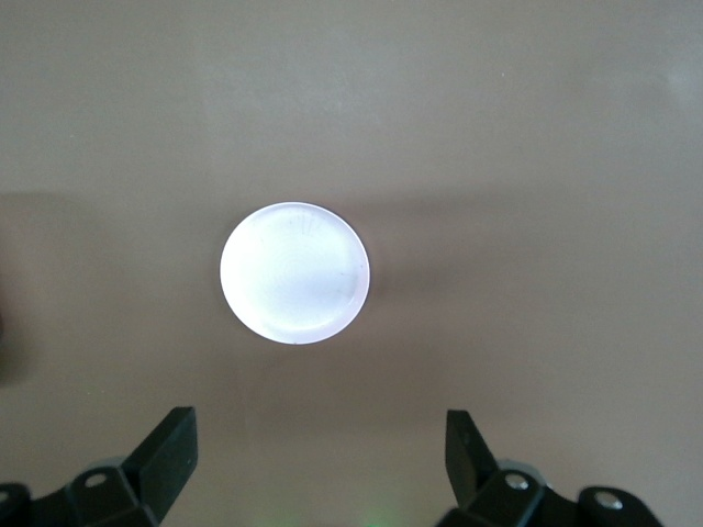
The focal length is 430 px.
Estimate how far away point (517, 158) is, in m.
0.513
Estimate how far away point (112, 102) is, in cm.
48.5
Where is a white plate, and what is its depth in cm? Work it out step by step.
Pixel: (293, 266)
Endpoints: (221, 272), (369, 272)
Apparent size = 369 - 221 = 148 px
Real size: about 18.5 cm
Distance from the camera = focal length * real size / apparent size = 430 * 18.5 / 148 = 53.8 cm
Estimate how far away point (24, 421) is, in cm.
59.8
